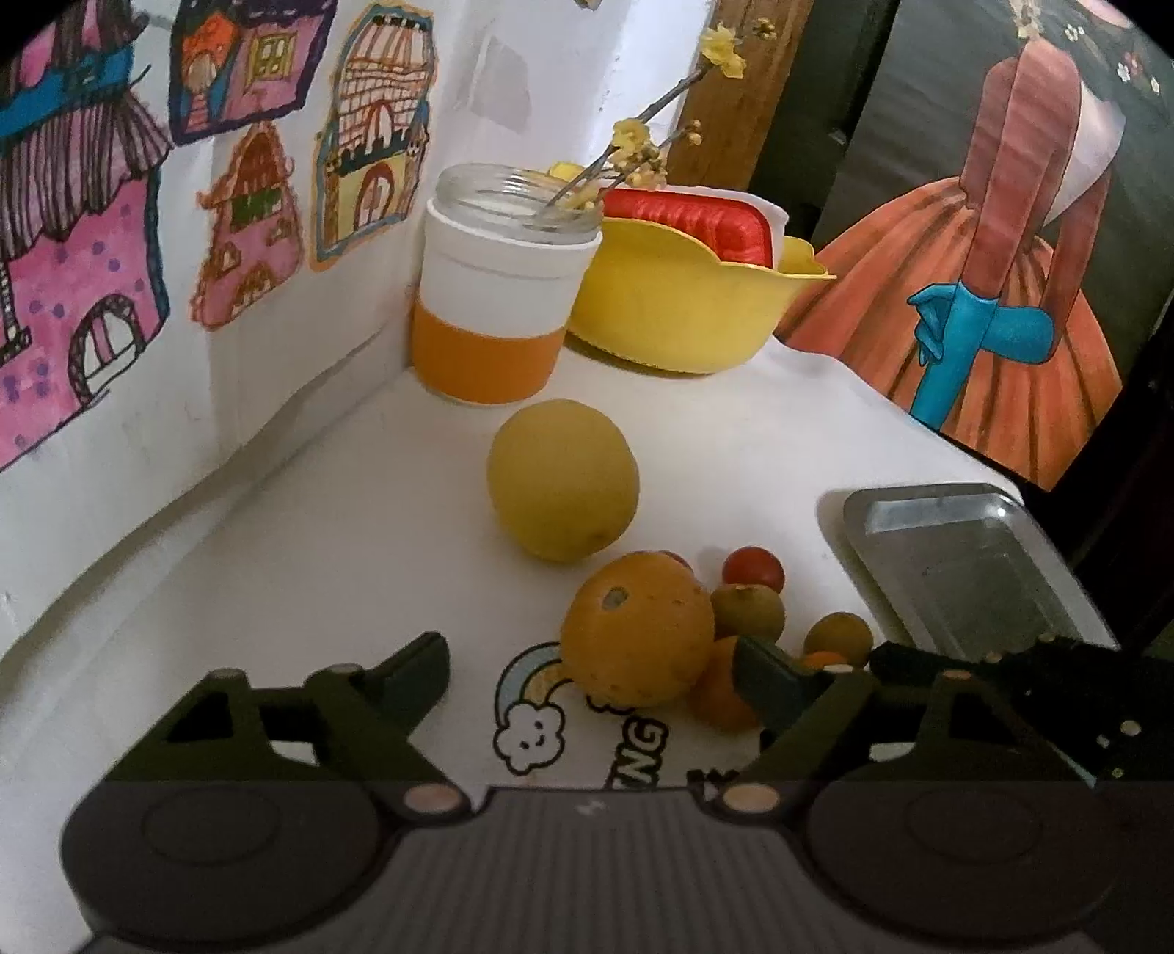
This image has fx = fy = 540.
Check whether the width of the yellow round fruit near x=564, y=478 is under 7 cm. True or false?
True
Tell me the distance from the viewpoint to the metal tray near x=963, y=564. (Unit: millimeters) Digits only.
271
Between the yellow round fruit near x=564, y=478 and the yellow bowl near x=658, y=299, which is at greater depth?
yellow bowl
